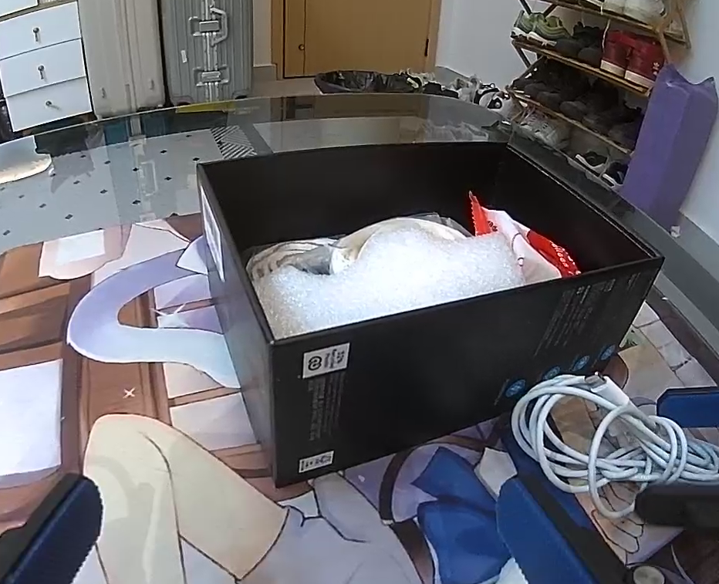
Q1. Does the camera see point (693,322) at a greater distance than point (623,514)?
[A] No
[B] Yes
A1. B

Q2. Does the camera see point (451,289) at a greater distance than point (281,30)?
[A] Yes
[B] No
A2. B

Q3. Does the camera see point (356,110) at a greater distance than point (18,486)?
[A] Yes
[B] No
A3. A

